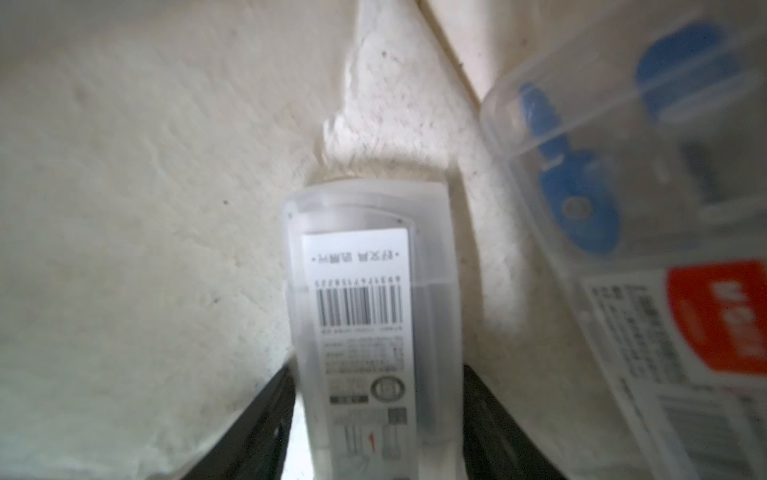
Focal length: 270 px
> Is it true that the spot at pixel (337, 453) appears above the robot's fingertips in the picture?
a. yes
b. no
b
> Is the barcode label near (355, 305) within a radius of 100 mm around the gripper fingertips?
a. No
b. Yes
b
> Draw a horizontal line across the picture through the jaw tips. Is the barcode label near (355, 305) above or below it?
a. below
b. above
b
